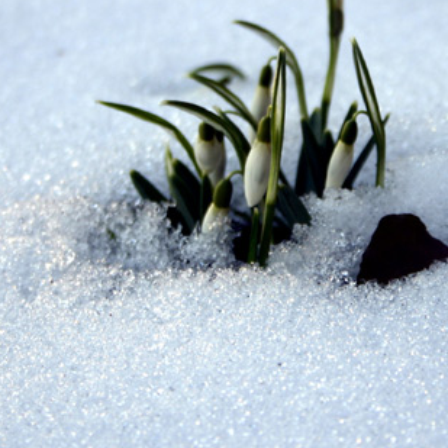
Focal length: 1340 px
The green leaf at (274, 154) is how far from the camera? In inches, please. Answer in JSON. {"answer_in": 13.5}
